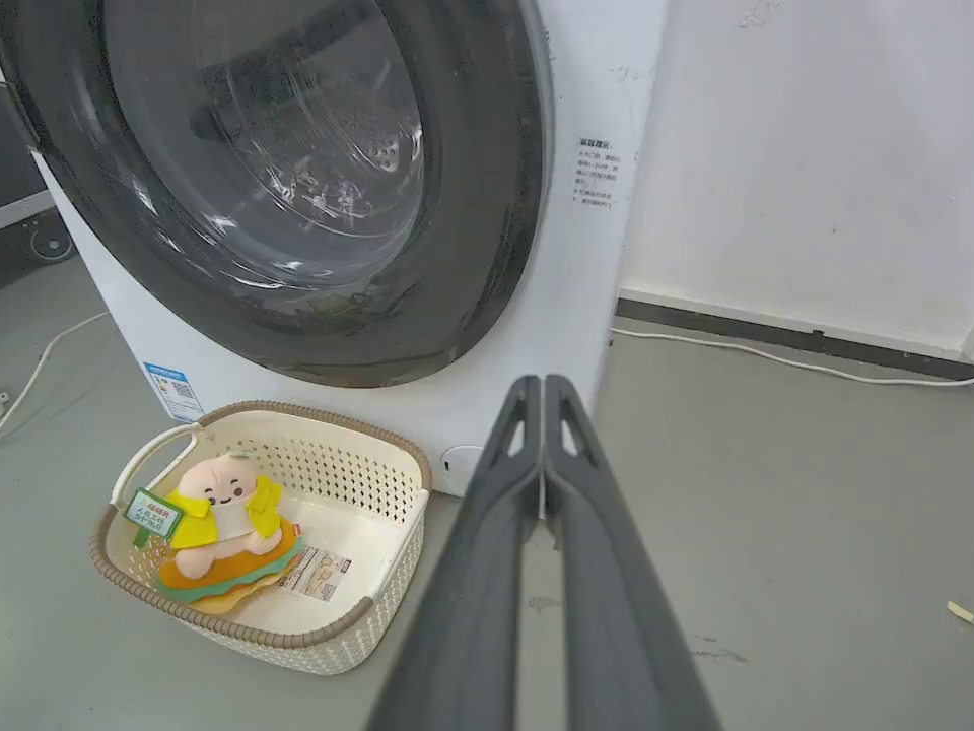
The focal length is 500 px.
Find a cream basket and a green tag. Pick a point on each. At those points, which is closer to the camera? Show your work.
Cream basket: at (350, 470), depth ≈ 62.0 cm
Green tag: at (151, 511), depth ≈ 48.9 cm
Comparison: 48.9 < 62.0
Closer: green tag
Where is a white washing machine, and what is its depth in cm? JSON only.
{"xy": [336, 165], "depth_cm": 45.4}
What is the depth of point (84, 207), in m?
0.46
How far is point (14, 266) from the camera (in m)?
1.11
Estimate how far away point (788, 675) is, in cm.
53.4
